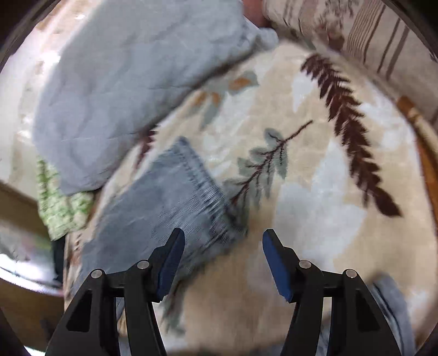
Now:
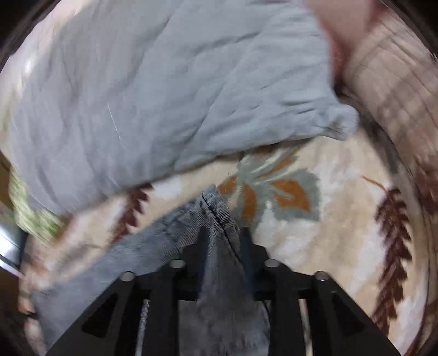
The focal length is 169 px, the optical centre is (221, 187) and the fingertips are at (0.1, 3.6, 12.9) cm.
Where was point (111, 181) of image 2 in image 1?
[129, 128]
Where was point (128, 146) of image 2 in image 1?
[136, 99]
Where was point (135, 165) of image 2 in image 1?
[143, 109]
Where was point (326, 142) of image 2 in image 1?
[259, 53]
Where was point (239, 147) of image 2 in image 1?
[200, 74]
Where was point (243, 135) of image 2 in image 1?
[200, 67]
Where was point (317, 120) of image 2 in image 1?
[242, 42]
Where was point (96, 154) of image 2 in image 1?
[116, 113]
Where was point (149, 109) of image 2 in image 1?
[143, 73]
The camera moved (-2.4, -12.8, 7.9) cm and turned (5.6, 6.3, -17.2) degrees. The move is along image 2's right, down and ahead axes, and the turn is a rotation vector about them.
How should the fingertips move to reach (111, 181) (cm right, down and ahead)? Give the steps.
In image 1: (129, 128)
Lens distortion: too large to triangulate
Depth ≈ 18.7 cm
Right of the camera ≈ -14.5 cm
Down from the camera ≈ -0.7 cm
From the fingertips = (right, down, depth) - fingertips = (-14.5, -0.7, 18.7) - (0.1, 3.6, 12.9) = (-14.6, -4.3, 5.8) cm
Is that point where the fingertips would close? no
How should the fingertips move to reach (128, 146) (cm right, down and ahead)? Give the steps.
In image 1: (136, 99)
Lens distortion: too large to triangulate
Depth ≈ 15.9 cm
Right of the camera ≈ -10.2 cm
Down from the camera ≈ -4.4 cm
From the fingertips = (right, down, depth) - fingertips = (-10.2, -4.4, 15.9) - (0.1, 3.6, 12.9) = (-10.3, -8.0, 3.0) cm
Is that point where the fingertips would close? no
